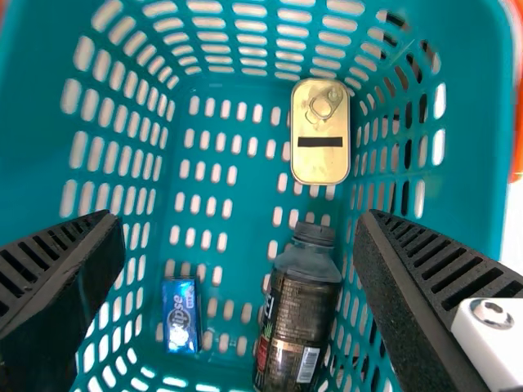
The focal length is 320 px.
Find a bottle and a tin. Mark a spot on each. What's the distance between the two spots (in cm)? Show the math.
Bottle: pixel (296, 327), depth ≈ 28.1 cm
Tin: pixel (320, 151), depth ≈ 30.4 cm
Offset in the image plane ≈ 16.1 cm
Depth offset = 30.4 − 28.1 = 2.3 cm
Distance = √(offset in the image plane² + depth offset²) = √(16.1² + 2.3²) = 16.3 cm
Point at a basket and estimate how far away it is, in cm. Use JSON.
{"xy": [41, 155], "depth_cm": 18.3}
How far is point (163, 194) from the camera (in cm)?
34.6
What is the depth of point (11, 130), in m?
0.162
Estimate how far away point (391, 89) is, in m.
0.256
